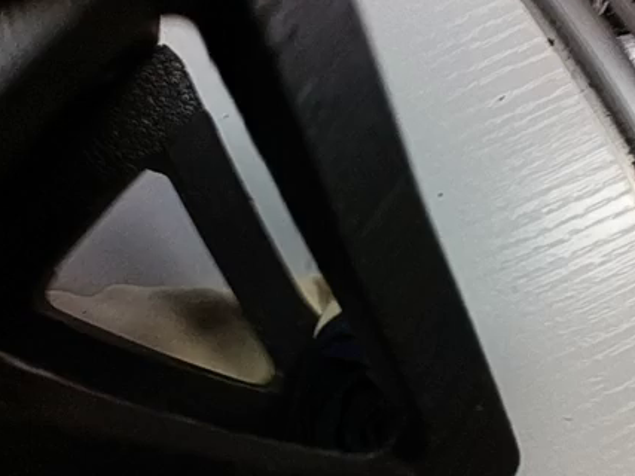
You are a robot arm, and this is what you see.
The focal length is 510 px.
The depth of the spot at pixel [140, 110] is 3.4 inches.
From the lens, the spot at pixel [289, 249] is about 4.5 inches away.
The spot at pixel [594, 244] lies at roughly 3.6 inches from the camera.
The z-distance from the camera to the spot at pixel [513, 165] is 4.0 inches.
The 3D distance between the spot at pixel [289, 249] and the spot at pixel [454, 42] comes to 2.4 inches.
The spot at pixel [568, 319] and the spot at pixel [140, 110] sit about 3.6 inches from each other.
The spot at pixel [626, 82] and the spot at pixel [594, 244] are 2.0 inches apart.
